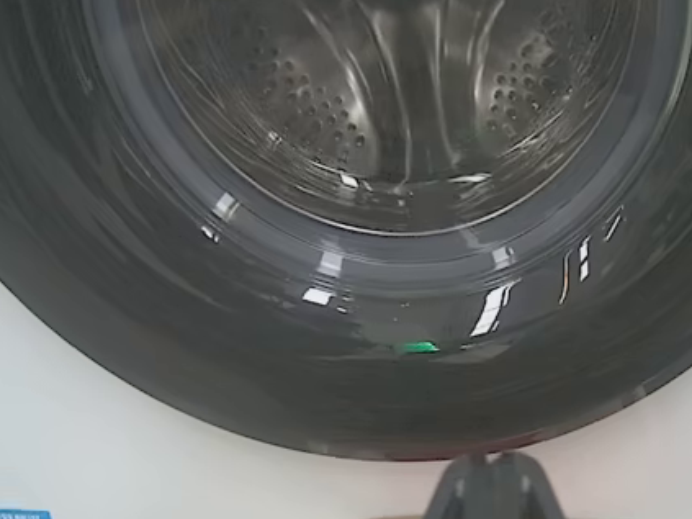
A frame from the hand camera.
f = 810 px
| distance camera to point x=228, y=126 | 46 centimetres. |
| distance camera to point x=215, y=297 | 45 centimetres. |
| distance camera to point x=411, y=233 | 48 centimetres. |
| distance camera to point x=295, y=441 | 47 centimetres. |
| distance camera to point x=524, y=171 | 46 centimetres. |
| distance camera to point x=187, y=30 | 44 centimetres. |
